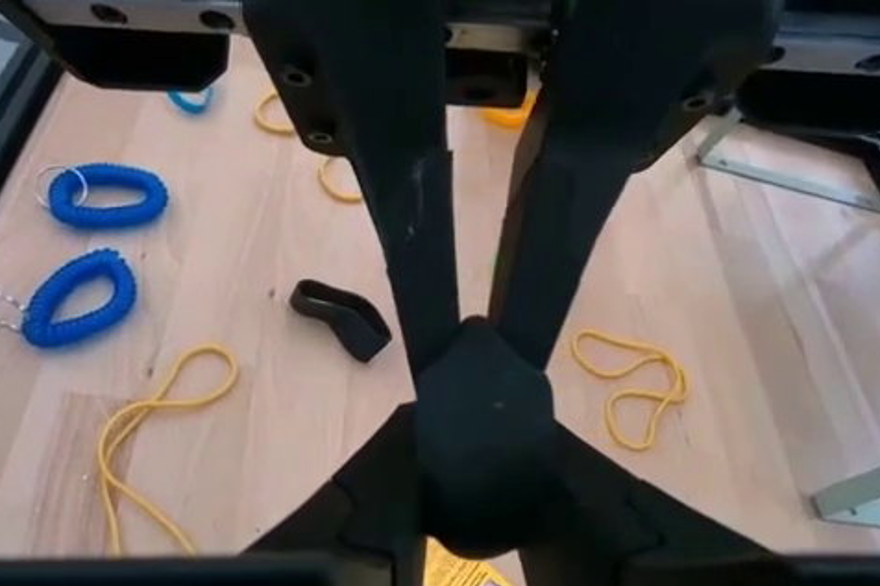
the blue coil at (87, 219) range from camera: 31.3cm
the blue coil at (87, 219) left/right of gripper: Left
